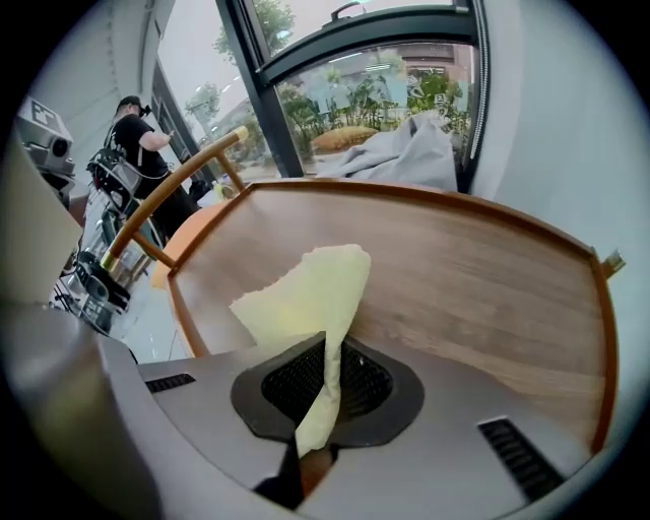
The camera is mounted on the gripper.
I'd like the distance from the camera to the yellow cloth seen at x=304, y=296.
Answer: 12.4 centimeters
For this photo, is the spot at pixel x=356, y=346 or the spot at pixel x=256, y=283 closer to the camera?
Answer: The spot at pixel x=356, y=346
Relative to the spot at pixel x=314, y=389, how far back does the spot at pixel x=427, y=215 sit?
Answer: 6.8 centimeters
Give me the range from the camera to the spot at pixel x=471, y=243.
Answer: 11.8 centimeters
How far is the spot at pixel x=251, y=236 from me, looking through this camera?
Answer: 21.8 centimeters
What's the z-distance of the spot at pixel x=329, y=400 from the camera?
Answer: 8.8 centimeters
